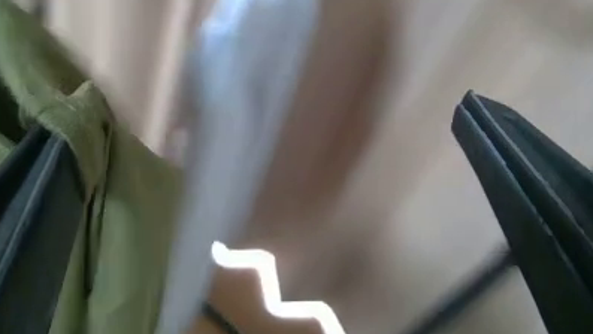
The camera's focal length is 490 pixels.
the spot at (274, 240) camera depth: 1.13 m.
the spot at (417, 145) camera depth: 0.76 m.
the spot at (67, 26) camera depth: 1.04 m.
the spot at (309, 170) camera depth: 0.93 m.
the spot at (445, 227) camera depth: 0.81 m.
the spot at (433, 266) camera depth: 0.87 m.
